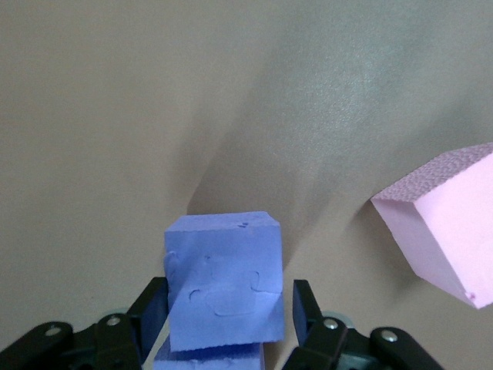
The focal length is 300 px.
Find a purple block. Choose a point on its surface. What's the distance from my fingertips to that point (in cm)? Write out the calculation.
Where the fingertips would meet: pixel (230, 301), depth ≈ 16.4 cm
Purple block: pixel (223, 286), depth ≈ 14.9 cm
Ahead = object depth − fingertip depth = 14.9 − 16.4 = -1.5 cm
Right of the fingertips ≈ -0.3 cm
Down from the fingertips ≈ -1.3 cm
Distance = √(ahead² + right² + down²) = √((-1.5)² + (-0.3)² + (-1.3)²) = 2.0 cm
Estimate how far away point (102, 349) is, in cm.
9.0
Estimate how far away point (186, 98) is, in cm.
21.3
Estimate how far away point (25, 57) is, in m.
0.217
